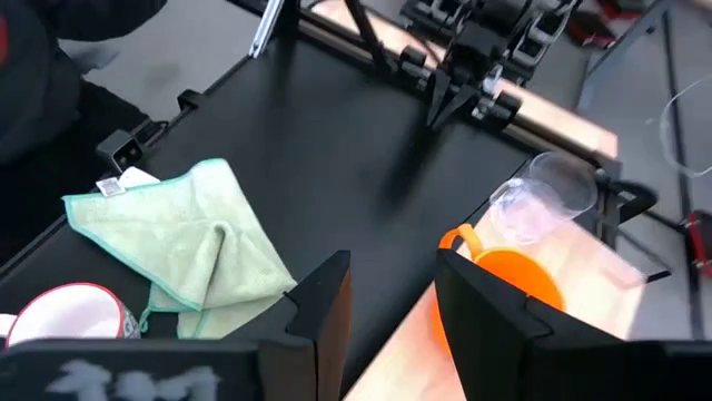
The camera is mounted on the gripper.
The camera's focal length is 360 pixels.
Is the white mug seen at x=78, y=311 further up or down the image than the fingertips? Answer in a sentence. The white mug seen at x=78, y=311 is further down in the image.
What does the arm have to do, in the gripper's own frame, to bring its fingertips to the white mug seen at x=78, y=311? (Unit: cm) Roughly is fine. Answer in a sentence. The TCP reaches the white mug seen at x=78, y=311 after a tool-frame translation of 26 cm to the left, 15 cm down and 17 cm forward.
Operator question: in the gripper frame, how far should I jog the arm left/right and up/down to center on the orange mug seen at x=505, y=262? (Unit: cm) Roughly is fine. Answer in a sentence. The alignment correction needed for the orange mug seen at x=505, y=262 in the tool frame is 11 cm to the right and 10 cm down.
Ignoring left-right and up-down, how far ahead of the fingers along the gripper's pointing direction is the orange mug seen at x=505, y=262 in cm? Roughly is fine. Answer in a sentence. The forward distance from the fingertips along the approach axis to the orange mug seen at x=505, y=262 is 17 cm.
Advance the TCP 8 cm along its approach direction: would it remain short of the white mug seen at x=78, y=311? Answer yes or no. yes
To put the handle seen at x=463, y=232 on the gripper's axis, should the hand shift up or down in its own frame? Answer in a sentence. In the tool frame, the vertical direction toward the handle seen at x=463, y=232 is down.
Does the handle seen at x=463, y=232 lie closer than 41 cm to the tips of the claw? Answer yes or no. yes
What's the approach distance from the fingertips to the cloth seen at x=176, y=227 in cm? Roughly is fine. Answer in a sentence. In the gripper's forward direction, the gap from the tips to the cloth seen at x=176, y=227 measures 31 cm.
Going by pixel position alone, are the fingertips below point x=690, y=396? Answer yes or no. No.
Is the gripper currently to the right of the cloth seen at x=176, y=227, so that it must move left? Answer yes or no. yes
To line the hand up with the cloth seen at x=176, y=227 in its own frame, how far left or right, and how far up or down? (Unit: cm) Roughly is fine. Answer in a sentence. In gripper coordinates, pointing the fingers straight at the cloth seen at x=176, y=227 calls for a shift of 24 cm to the left and 13 cm down.
